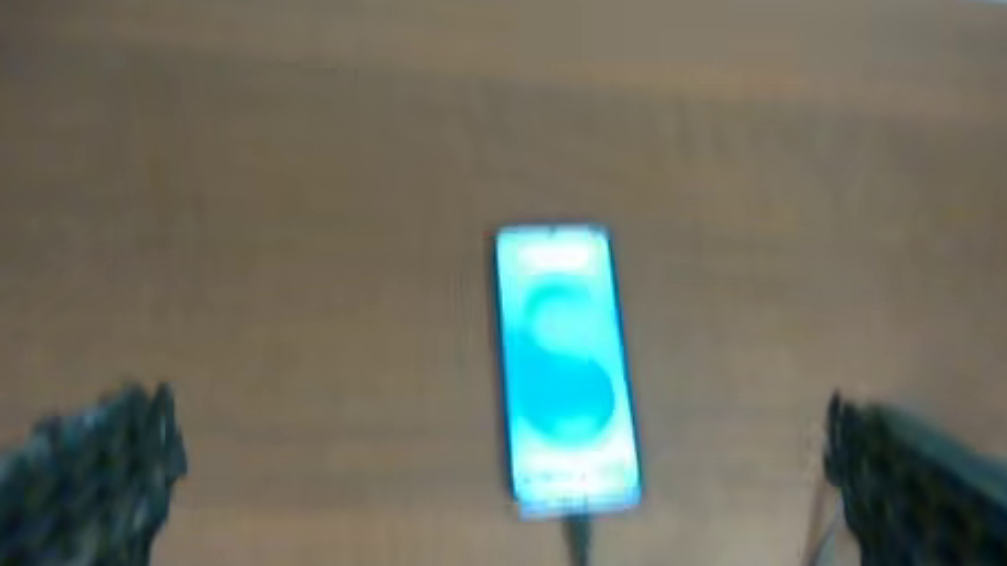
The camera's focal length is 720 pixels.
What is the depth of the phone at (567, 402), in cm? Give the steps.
Physical span ~ 16.8 cm
Endpoints: (550, 226), (579, 511)
Apparent span = sqrt((579 - 550)**2 + (511 - 226)**2) = 286 px
Depth = focal length * physical span / apparent span = 720 * 16.8 / 286 = 42.3 cm
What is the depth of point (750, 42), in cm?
56.3
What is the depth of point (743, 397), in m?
0.444
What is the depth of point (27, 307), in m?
0.390
